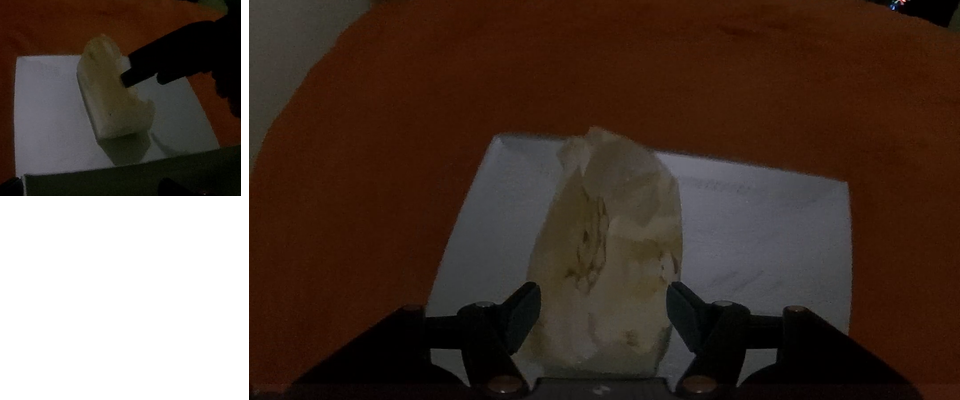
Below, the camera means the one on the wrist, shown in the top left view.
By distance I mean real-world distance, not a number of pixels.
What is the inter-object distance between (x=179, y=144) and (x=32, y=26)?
422 millimetres

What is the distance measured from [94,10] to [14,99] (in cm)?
38.5

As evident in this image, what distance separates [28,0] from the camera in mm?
531

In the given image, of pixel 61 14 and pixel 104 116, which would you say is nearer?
pixel 104 116

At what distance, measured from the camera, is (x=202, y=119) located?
392 mm

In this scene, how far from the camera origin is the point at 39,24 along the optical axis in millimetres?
478

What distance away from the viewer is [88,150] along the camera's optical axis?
0.949 ft

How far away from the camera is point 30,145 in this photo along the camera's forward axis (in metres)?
0.271

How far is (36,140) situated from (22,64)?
6.04 inches

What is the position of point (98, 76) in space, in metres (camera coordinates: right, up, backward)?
(-0.033, 0.032, -0.313)

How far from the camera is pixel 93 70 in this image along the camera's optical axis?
32.3 cm

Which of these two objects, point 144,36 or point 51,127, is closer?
point 51,127

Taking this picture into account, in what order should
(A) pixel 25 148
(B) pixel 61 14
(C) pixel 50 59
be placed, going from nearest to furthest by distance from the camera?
1. (A) pixel 25 148
2. (C) pixel 50 59
3. (B) pixel 61 14

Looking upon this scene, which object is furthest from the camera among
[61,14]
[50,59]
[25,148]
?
[61,14]

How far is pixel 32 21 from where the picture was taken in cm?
48.0

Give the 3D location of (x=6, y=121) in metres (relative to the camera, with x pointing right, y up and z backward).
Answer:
(-0.184, -0.034, -0.307)

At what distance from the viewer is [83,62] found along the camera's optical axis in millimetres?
339

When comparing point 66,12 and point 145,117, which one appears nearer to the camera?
point 145,117

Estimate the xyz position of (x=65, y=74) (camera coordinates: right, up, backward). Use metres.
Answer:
(-0.096, 0.043, -0.362)

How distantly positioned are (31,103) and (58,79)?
0.222ft

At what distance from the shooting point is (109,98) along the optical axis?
292 millimetres

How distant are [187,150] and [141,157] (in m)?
0.088

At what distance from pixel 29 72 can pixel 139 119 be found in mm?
207
